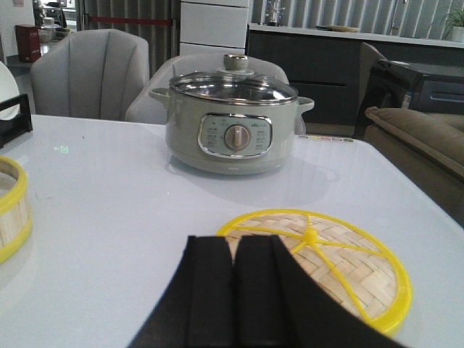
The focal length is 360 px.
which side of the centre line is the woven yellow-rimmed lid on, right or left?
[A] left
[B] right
[B]
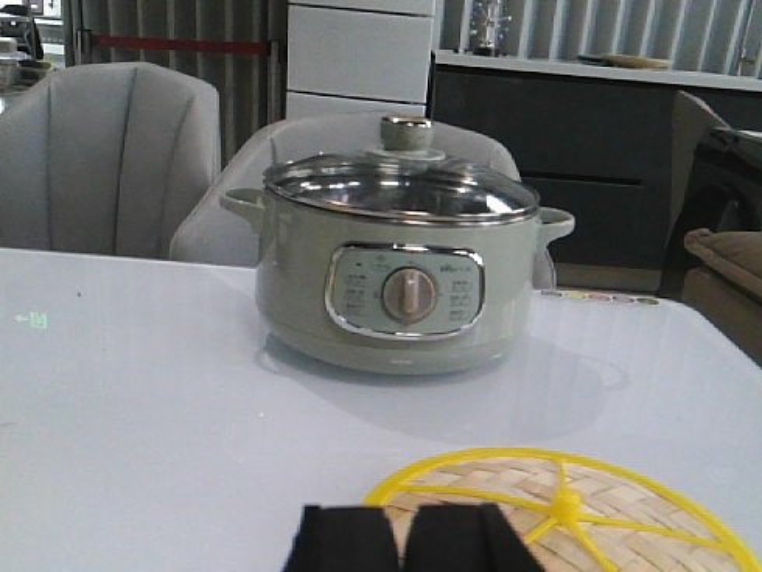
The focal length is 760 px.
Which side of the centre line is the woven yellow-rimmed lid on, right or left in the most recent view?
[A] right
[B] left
[A]
